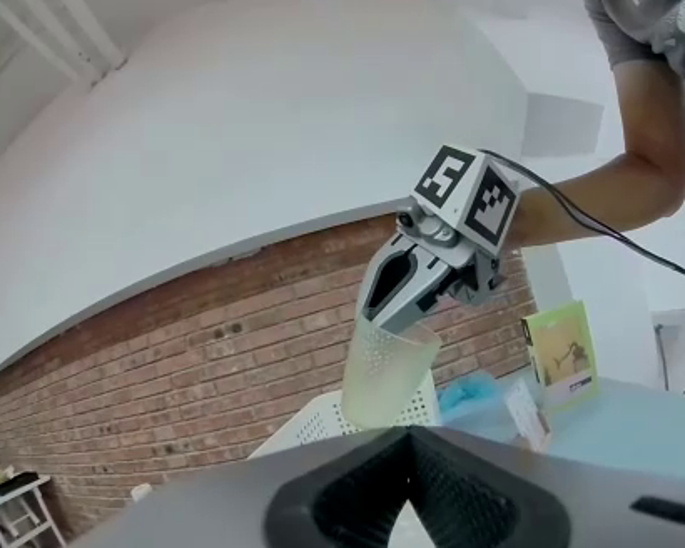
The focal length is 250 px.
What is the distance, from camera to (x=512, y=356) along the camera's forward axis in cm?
72.5

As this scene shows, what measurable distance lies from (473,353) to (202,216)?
988 mm

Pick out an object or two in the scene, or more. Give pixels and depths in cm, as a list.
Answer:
- cup (390,371): 21.1 cm

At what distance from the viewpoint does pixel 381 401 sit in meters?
0.221

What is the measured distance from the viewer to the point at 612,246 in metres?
0.570

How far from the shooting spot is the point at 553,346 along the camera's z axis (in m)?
0.410

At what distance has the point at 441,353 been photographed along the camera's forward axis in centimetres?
75.9

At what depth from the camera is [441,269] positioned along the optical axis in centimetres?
20.5

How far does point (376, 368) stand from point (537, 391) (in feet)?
1.944

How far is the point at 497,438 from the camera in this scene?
0.403m

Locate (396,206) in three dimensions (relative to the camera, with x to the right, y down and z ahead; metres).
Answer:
(0.164, -0.217, 0.779)

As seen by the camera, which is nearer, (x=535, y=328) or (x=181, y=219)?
(x=535, y=328)

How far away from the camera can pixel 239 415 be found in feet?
2.594

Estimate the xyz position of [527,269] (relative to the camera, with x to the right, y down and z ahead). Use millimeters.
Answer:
(681, -33, 781)

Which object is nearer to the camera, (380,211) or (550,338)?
(550,338)

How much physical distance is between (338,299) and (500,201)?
2.236 feet

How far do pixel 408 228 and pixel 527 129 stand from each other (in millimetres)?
754

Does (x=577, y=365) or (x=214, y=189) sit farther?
(x=214, y=189)
